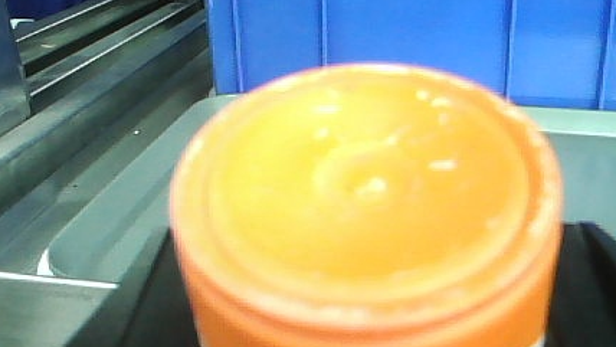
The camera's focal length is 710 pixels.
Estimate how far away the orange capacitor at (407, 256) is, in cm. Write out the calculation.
True size ≈ 4.2 cm
Edge pixels: (176, 256), (557, 256)
Size in the image = 557 - 176 = 381 px
Depth = focal length × true size / size in the image = 710 × 4.2 / 381 = 7.8 cm
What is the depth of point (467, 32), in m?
0.528
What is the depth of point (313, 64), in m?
0.555
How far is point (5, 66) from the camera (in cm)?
46.2
